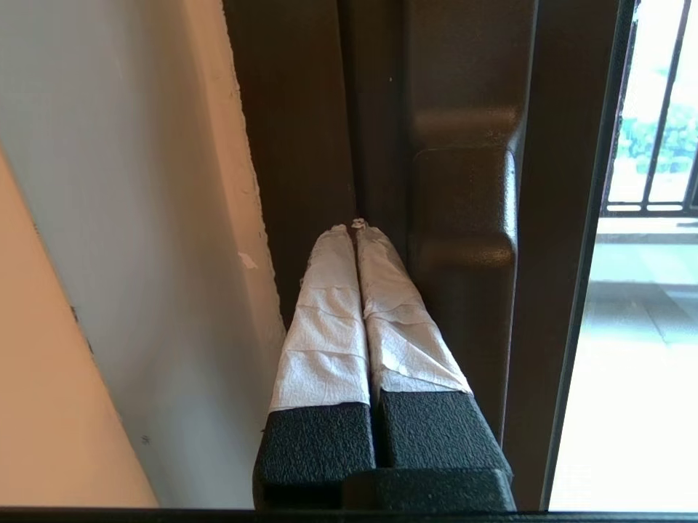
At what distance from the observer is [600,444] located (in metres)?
1.334

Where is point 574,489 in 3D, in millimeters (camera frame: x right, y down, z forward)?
(570, 581, 1222)

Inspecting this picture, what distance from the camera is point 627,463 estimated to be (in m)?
1.278

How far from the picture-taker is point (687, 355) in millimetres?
1601

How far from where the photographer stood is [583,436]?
1360 mm

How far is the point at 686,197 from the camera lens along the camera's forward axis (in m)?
1.957

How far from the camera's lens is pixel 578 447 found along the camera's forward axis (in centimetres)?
132.7

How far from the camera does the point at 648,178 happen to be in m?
1.927

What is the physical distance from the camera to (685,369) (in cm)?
155.2

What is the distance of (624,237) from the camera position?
1883 millimetres
